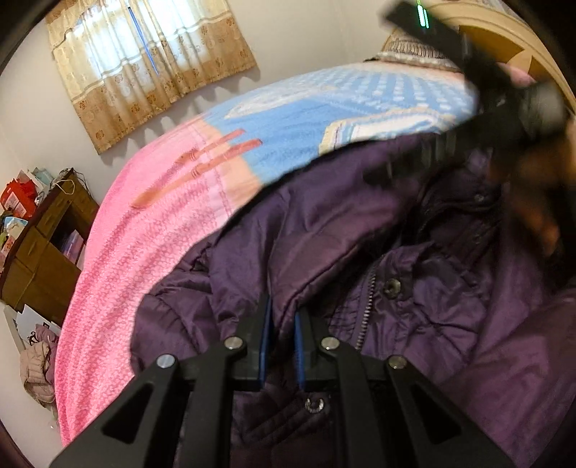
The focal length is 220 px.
(1) Checking: how far is pixel <220, 211> from my camera right now?
A. 26.2 centimetres
B. 5.8 centimetres
C. 15.9 centimetres
D. 9.6 centimetres
Solution: A
(2) need distance pixel <372, 226> to pixel <220, 211>
A. 9.7 centimetres
B. 26.8 centimetres
C. 19.1 centimetres
D. 13.6 centimetres
Solution: C
(3) What's the camera's distance to pixel <148, 122>?
A. 65.4 centimetres
B. 129.9 centimetres
Solution: B
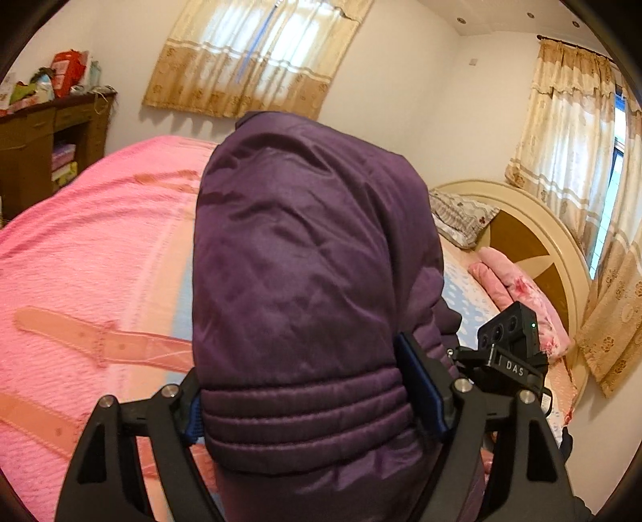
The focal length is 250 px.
(4) Checking: how far is pixel <114, 323> from my camera right now?
A. 18.5 centimetres
B. 12.3 centimetres
C. 27.8 centimetres
D. 8.2 centimetres
Solution: A
(5) need distance pixel <510, 251> to pixel <331, 63>
A. 114.3 centimetres
B. 184.4 centimetres
C. 297.4 centimetres
Solution: B
(6) What's the camera's distance to pixel <399, 296>?
A. 9.8 centimetres
B. 5.3 centimetres
C. 2.8 centimetres
D. 1.5 centimetres
Solution: A
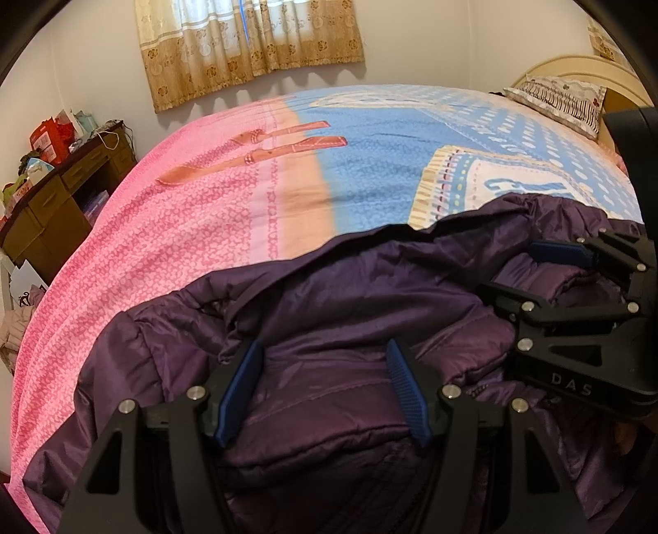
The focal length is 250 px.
(7) Checking: how far is pixel <184, 400> from my camera right now?
A. 2.4 centimetres
B. 3.3 centimetres
C. 6.6 centimetres
D. 4.7 centimetres
Solution: C
(8) need distance pixel <257, 337> to pixel <422, 389>
A. 28.2 centimetres
B. 18.4 centimetres
C. 12.0 centimetres
D. 7.8 centimetres
Solution: D
(9) What's the camera's distance to pixel <423, 415>?
A. 3.8 centimetres
B. 6.3 centimetres
Solution: B
